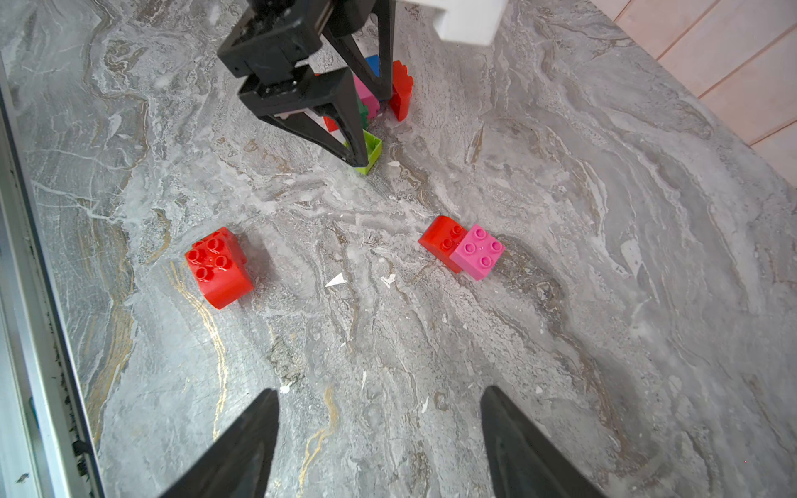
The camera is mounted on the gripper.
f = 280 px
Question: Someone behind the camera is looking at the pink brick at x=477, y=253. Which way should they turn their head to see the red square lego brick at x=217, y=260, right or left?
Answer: Left

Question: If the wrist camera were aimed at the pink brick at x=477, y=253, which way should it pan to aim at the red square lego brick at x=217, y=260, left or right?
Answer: Left

